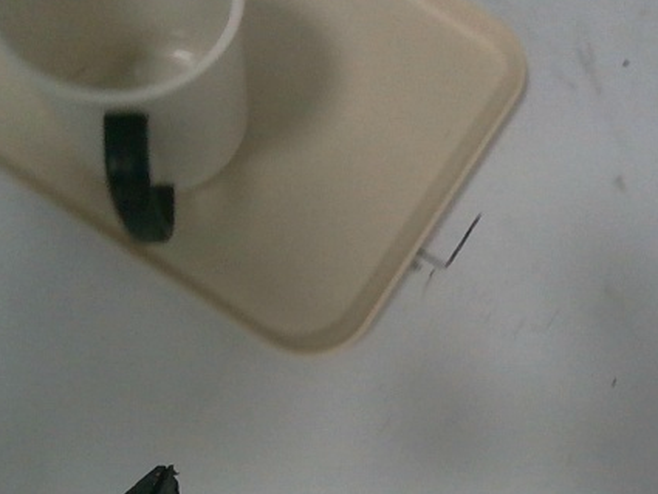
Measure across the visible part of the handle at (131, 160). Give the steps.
Actual span ≈ 5.4 cm
Opposite edges: (116, 114), (158, 242)
Span in pixels = sqrt((158 - 116)^2 + (242 - 114)^2) = 135 px
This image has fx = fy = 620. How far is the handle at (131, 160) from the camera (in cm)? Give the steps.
Depth = focal length * actual span / span in pixels = 620 * 5.4 / 135 = 24.8 cm
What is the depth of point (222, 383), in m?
0.289
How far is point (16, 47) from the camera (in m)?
0.236
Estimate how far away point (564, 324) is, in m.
0.314
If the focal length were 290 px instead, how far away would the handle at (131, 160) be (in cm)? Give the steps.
Depth = focal length * actual span / span in pixels = 290 * 5.4 / 135 = 11.6 cm
